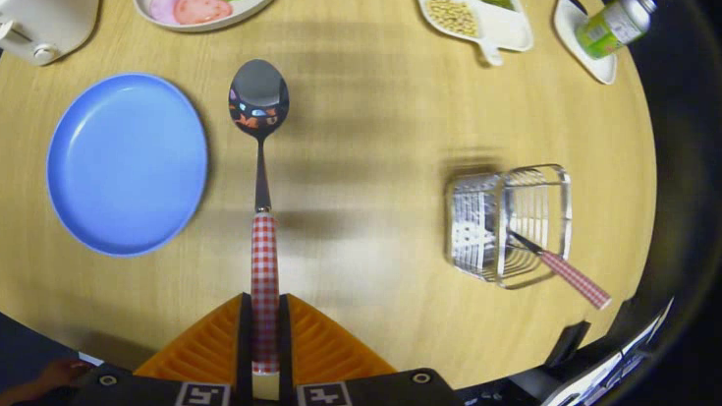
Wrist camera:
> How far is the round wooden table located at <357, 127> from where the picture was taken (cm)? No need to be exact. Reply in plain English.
Measured from the camera, the round wooden table located at <357, 127> is 30 cm away.
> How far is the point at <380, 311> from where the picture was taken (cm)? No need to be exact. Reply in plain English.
Measured from the camera, the point at <380, 311> is 32 cm away.
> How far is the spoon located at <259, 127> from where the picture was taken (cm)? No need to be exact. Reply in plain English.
Measured from the camera, the spoon located at <259, 127> is 16 cm away.
